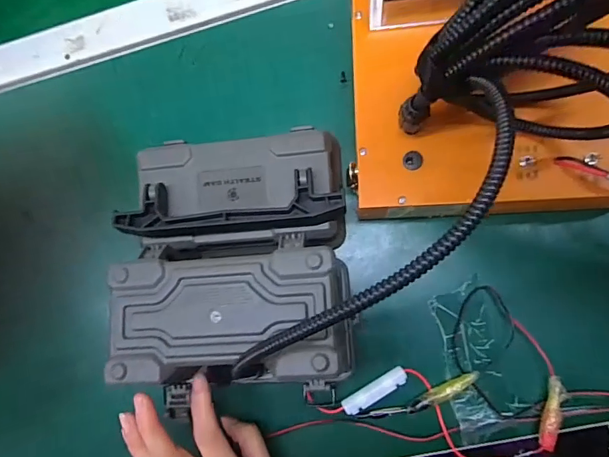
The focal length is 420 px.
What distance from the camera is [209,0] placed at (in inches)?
15.69

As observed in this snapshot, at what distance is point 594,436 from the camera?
495 mm

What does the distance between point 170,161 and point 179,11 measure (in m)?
0.149

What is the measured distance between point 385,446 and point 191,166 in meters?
0.281

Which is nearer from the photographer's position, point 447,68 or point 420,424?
point 447,68

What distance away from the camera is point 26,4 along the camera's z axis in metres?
0.496

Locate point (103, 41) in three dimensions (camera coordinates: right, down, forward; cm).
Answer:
(-18.6, -17.1, 40.5)

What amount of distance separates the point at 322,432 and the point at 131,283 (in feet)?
0.654

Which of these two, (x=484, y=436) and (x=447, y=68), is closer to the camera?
(x=447, y=68)

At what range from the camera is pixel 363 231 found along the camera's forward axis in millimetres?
359

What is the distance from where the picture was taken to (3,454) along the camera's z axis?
15.34 inches

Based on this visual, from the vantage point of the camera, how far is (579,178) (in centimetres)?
29.1

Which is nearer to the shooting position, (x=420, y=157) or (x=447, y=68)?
(x=447, y=68)

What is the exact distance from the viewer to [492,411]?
328 mm

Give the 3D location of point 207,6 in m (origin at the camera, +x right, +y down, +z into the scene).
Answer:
(-0.087, -0.196, 0.397)

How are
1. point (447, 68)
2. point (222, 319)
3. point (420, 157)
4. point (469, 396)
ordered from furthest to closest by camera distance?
point (469, 396) → point (420, 157) → point (222, 319) → point (447, 68)

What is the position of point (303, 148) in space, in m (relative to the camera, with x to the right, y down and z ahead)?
(-0.001, -0.062, 0.342)

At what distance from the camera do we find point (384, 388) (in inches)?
12.92

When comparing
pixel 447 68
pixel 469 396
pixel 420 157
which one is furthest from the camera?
pixel 469 396

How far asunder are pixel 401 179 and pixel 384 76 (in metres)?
0.073

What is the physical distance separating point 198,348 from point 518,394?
0.252 m

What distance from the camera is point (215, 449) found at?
0.279m

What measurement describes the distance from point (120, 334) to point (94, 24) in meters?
0.300
